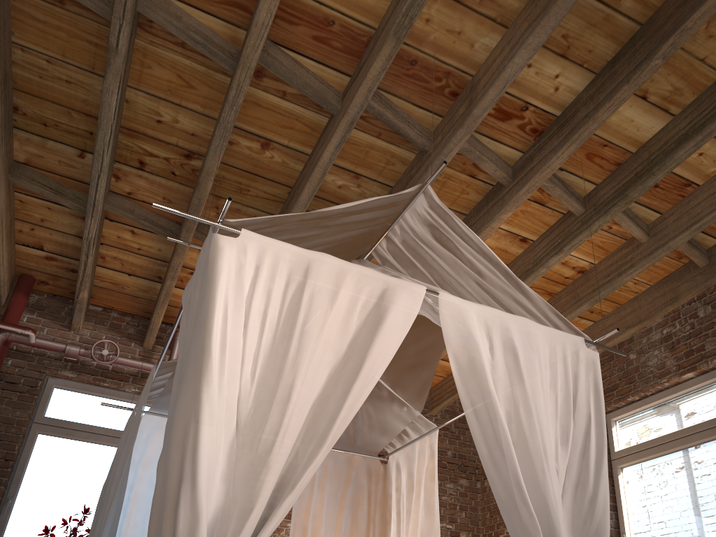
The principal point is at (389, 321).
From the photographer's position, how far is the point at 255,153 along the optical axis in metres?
3.88

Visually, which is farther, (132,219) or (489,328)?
(132,219)

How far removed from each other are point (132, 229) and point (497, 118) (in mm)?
2737

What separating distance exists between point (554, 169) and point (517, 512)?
208 cm

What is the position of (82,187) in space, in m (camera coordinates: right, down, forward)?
(-2.08, -0.91, 4.18)

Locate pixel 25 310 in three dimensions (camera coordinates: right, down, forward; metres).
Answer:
(-3.04, -0.10, 5.17)

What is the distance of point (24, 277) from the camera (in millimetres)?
5032

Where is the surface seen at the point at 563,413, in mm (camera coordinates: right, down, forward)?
(755, 394, 2652)

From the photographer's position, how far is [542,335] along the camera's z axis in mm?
2734

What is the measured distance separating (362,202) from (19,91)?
235cm

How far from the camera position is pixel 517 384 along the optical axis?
2562mm

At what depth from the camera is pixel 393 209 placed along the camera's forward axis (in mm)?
2927

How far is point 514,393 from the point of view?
2.55 metres

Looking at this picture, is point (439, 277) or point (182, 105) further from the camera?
point (182, 105)

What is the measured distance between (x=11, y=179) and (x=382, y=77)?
2570 mm

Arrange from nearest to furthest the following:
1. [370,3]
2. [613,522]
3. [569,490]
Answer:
[569,490], [370,3], [613,522]

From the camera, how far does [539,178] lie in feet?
11.9

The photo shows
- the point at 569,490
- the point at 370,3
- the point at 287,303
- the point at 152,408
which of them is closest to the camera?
the point at 287,303

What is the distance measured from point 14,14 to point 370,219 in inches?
83.9

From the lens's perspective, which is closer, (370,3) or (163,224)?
(370,3)

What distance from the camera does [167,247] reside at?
471 cm

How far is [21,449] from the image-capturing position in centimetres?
481

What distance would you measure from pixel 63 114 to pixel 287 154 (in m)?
1.33
